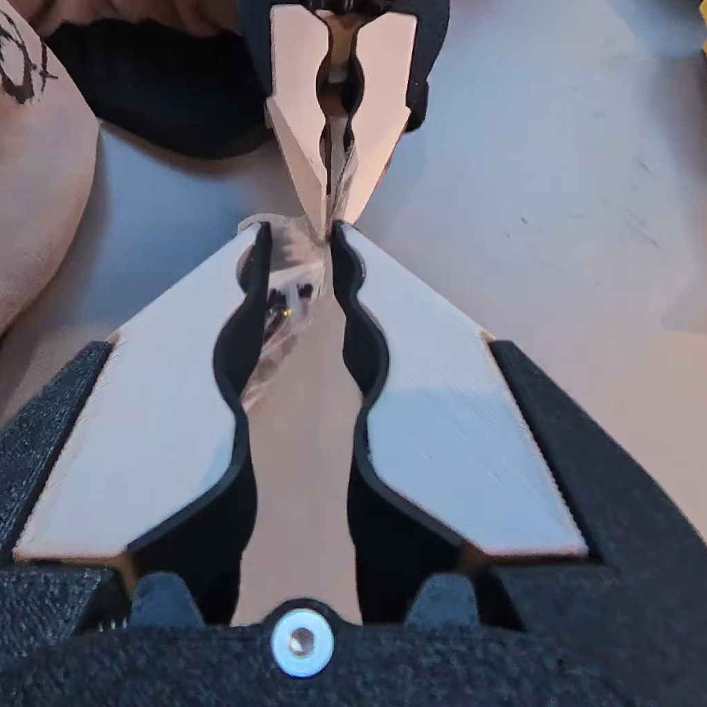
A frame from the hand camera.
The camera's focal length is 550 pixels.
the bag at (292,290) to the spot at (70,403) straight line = 6 in
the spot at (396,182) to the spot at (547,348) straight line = 5 in
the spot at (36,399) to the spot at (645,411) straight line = 11 in
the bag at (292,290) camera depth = 9 in
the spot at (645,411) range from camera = 12 in
